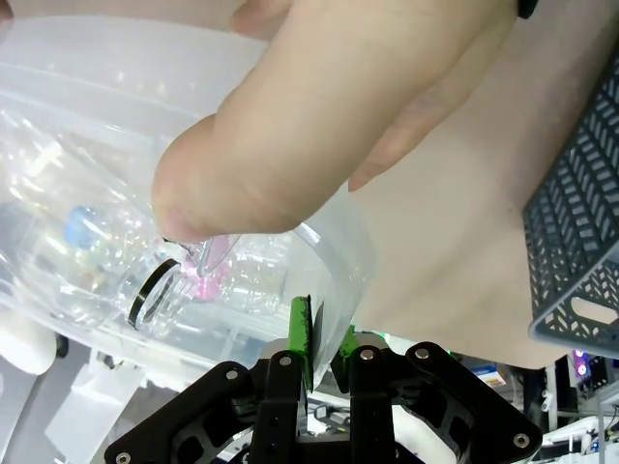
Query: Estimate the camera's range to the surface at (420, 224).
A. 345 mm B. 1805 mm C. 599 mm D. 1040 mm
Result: A.
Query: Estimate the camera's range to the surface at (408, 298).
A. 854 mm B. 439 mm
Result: B.
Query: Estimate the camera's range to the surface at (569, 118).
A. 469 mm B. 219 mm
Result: B.
